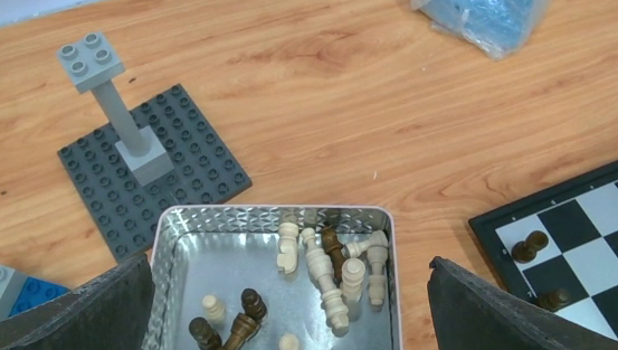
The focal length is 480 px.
Q: More than 27 centimeters between the camera and the surface at (349, 41)?
A: yep
Q: Next, the distance between the surface at (349, 41) and the surface at (236, 155). Round it.
A: 17 centimeters
Q: Out of the surface at (236, 155) and the surface at (611, 309), which one is the farther away?
A: the surface at (236, 155)
Q: How far from the camera would you say the surface at (259, 167) is? Round it.
A: 43 centimeters
Q: Along the viewing direction, how far away is the surface at (260, 275)? Round it.
A: 38 centimeters
Q: If I drew a straight line from the surface at (611, 309) to the surface at (259, 167), how long would it be? Round it.
A: 29 centimeters
Q: From the camera's point of view, which is nearer: the surface at (448, 332) or the surface at (177, 182)?
A: the surface at (448, 332)
